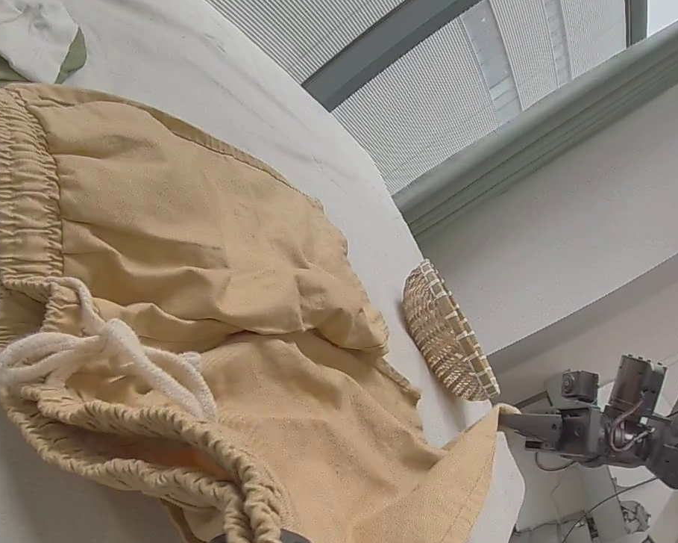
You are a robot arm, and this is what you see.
- farther one between point (249, 214) and point (560, 202): Point (560, 202).
- point (289, 18) observed depth: 1.24 m.
- which nearer point (374, 412) or point (435, 42): Point (374, 412).
- viewer distance to point (446, 364): 0.61 m.
